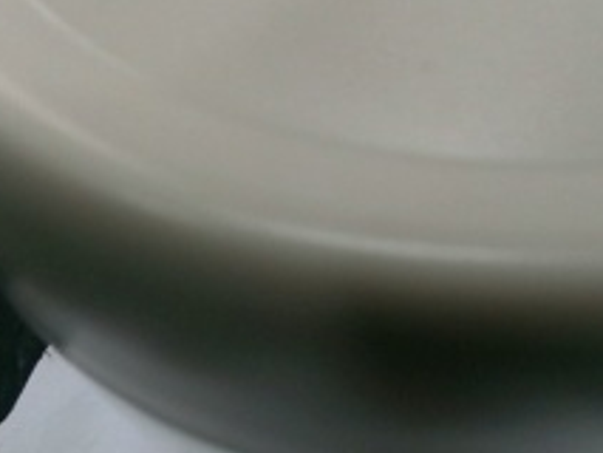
[request] Give an estimate of the distance between the surface at (12,431) and the surface at (7,355). Measure in mm.
[reply] 126 mm.
[request] Is the distance from the camera to the surface at (55,411) greater than the distance to the surface at (24,338)? Write 1 for yes and 0 for no.
[reply] 1
[request] Quick one: depth of the surface at (7,355) in mm?
[reply] 82 mm.
[request] What is the depth value of the surface at (12,431) in mm?
[reply] 190 mm.
[request] how far away is the surface at (89,403) from the camera in this shot
Measure in mm.
[reply] 193 mm.
